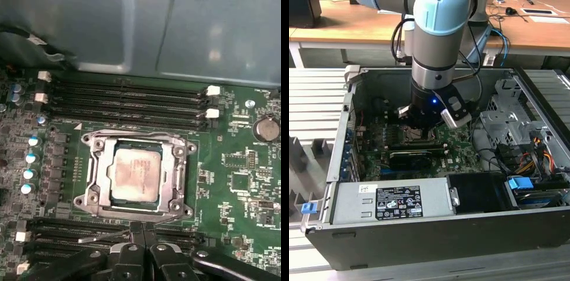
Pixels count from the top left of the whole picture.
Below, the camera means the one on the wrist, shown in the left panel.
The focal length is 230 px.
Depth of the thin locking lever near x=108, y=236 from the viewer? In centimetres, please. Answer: Maybe 19.3 centimeters.
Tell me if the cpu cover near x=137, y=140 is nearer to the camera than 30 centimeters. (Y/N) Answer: Y
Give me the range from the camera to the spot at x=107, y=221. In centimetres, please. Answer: About 19.6 centimeters.
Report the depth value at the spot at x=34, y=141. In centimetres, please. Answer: That's 19.5 centimeters.
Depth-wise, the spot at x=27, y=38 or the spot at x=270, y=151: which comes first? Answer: The spot at x=27, y=38 is closer to the camera.
